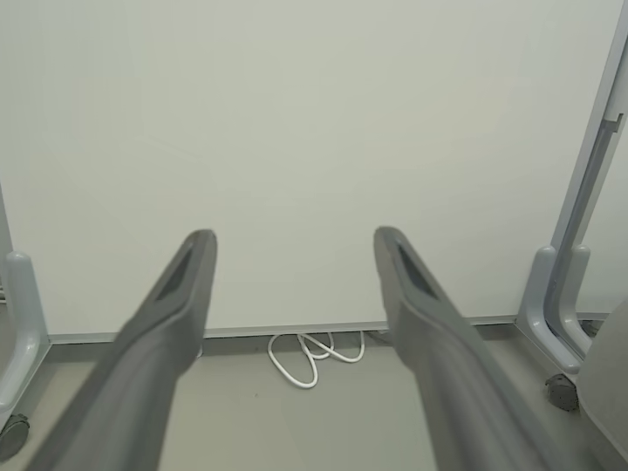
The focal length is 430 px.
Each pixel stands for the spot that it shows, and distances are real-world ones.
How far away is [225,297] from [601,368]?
596mm

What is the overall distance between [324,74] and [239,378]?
1.839 ft

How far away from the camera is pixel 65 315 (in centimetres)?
74.7

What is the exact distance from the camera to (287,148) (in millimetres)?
675

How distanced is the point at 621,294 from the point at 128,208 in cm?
101.5

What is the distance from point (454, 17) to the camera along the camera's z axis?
0.624 metres

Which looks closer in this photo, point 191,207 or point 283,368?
point 191,207

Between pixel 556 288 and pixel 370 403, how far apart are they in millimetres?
461

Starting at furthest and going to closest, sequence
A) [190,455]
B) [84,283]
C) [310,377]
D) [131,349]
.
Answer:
[310,377] > [84,283] > [190,455] > [131,349]

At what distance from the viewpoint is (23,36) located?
0.551 meters

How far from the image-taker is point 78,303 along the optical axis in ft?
2.430

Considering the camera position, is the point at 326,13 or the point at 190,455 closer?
the point at 326,13

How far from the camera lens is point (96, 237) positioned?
693mm

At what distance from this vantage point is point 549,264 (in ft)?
2.798

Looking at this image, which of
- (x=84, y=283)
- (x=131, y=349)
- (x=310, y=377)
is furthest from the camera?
(x=310, y=377)

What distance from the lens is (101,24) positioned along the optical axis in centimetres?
55.9

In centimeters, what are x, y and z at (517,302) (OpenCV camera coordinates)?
(42.1, 13.7, 89.1)

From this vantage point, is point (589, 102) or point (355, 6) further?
point (589, 102)

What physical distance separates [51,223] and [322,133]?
456mm

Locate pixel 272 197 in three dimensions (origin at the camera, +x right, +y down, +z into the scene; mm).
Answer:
(-68, -64, 708)

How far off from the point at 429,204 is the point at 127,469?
2.425 feet

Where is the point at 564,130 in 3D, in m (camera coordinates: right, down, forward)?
(0.438, -0.184, 0.734)

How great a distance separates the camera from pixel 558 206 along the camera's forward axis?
0.801 meters
